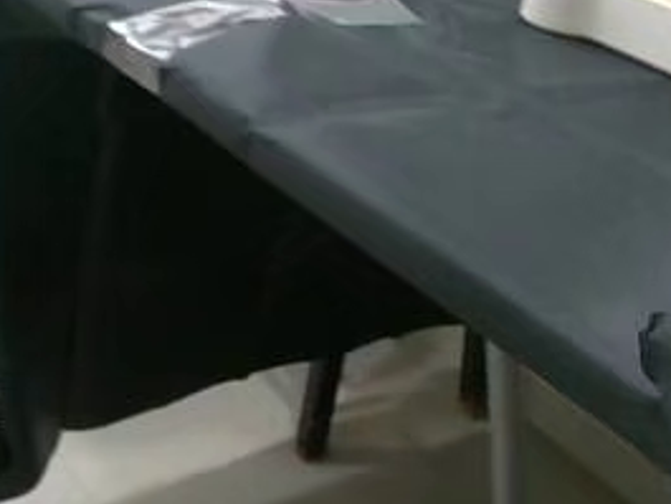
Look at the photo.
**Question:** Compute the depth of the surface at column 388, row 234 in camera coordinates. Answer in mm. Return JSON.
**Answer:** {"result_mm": 360}

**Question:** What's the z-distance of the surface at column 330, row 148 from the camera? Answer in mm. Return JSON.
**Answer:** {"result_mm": 407}

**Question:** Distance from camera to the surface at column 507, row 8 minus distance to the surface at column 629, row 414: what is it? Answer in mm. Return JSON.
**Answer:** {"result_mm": 337}

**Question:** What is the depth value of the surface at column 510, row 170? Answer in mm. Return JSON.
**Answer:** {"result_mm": 413}

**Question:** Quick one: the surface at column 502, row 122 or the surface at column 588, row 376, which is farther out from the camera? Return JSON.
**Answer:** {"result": "surface at column 502, row 122"}

